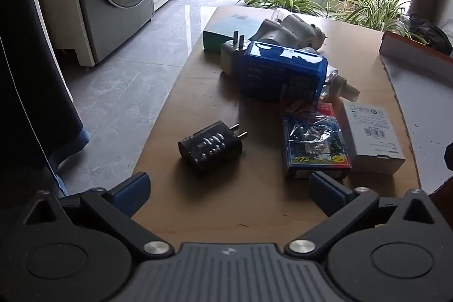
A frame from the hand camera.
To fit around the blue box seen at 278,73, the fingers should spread 6.0 centimetres.
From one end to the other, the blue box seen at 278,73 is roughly 8.6 centimetres.
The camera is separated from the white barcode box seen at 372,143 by 20.5 centimetres.
